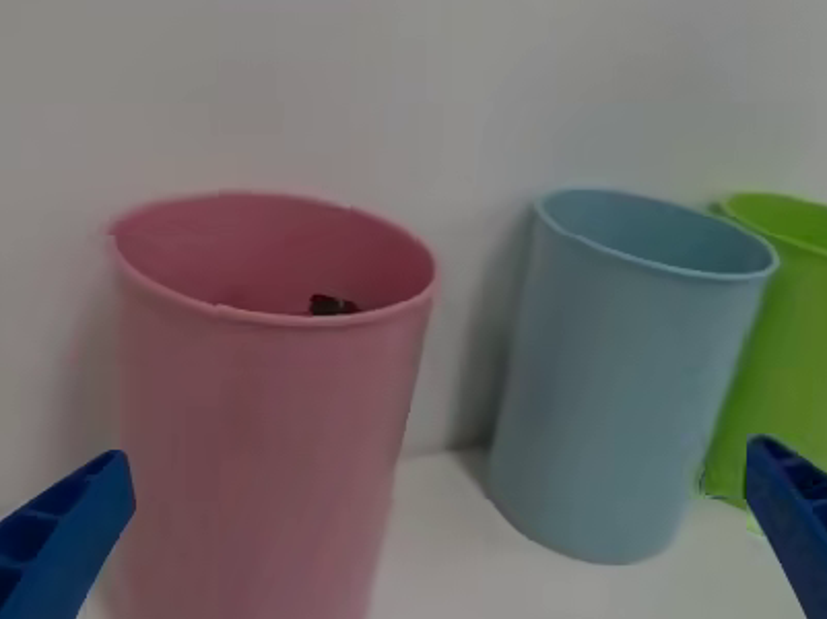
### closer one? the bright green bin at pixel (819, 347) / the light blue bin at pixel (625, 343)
the light blue bin

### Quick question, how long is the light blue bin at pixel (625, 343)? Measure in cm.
26.5 centimeters

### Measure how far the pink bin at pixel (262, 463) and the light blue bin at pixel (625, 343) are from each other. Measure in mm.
238 millimeters

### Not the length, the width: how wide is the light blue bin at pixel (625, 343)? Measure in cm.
14.1 centimeters

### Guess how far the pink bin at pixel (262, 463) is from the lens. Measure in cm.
36.0 centimeters

